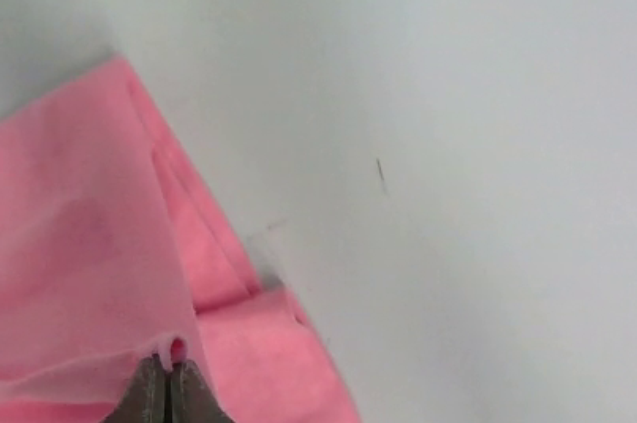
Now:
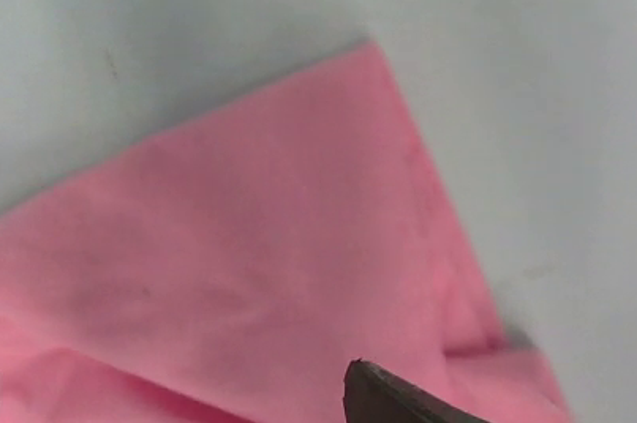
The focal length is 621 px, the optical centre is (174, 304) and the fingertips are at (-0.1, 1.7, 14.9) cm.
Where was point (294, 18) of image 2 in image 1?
[52, 39]
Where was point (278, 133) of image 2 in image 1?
[46, 136]
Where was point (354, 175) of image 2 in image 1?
[113, 165]
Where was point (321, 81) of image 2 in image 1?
[77, 91]
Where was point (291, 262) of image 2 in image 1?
[49, 245]
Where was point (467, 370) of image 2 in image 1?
[220, 319]
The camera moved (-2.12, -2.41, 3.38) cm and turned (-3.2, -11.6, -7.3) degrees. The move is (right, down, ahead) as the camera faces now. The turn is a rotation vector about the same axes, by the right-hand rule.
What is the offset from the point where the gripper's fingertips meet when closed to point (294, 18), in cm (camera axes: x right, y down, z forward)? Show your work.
In image 1: (52, 39)
Lens distortion: small
Without the rotation = (52, 39) rotated by (3.2, 11.6, 7.3) degrees = (215, -5)
Shift in x = 215 - 294 = -79 px
Pixels from centre = 215 - 174 = 41 px
Depth = (focal length * move right - pixels from centre * move ahead) / shift = (621 * (-2.12) - 41 * 3.38) / (-79) = (-1316.52 - 138.58) / (-79) = -1455.1 / (-79) = 18.4 cm
Right of the camera = (x - centre x) * depth / focal length = (294 - 174) * 18.4 / 621 = 3.6 cm
Down from the camera = (y - centre y) * depth / focal length = (18 - 304) * 18.4 / 621 = -8.5 cm
Offset = (right, down, depth) - fingertips = (3.6, -8.5, 18.4) - (-0.1, 1.7, 14.9) = (3.7, -10.2, 3.5) cm
Would the fingertips close on that exact spot? no
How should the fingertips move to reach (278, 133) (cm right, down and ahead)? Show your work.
In image 1: (46, 136)
Lens distortion: small
Without the rotation = (46, 136) rotated by (3.2, 11.6, 7.3) degrees = (197, 94)
Shift in x = 197 - 278 = -81 px
Pixels from centre = 197 - 174 = 23 px
Depth = (focal length * move right - pixels from centre * move ahead) / shift = (621 * (-2.12) - 23 * 3.38) / (-81) = (-1316.52 - 77.74) / (-81) = -1394.26 / (-81) = 17.2 cm
Right of the camera = (x - centre x) * depth / focal length = (278 - 174) * 17.2 / 621 = 2.9 cm
Down from the camera = (y - centre y) * depth / focal length = (133 - 304) * 17.2 / 621 = -4.7 cm
Offset = (right, down, depth) - fingertips = (2.9, -4.7, 17.2) - (-0.1, 1.7, 14.9) = (3.0, -6.4, 2.3) cm
Would the fingertips close on that exact spot? no
